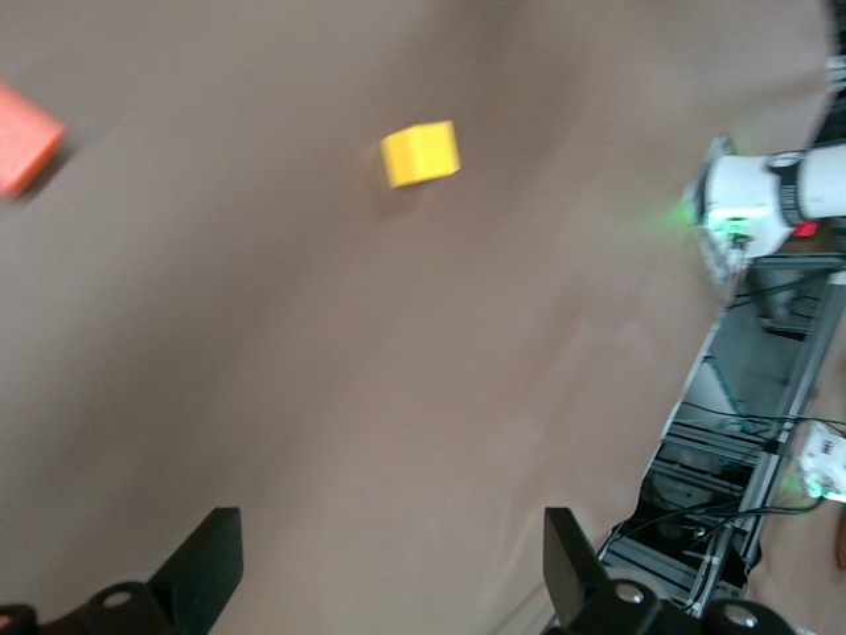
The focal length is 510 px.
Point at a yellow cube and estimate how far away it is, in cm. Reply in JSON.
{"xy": [421, 154], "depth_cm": 50.8}
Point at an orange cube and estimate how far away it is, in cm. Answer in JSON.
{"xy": [24, 136], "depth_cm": 32.4}
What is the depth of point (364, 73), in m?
0.509
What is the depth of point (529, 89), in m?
0.646
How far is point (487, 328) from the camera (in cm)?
63.1
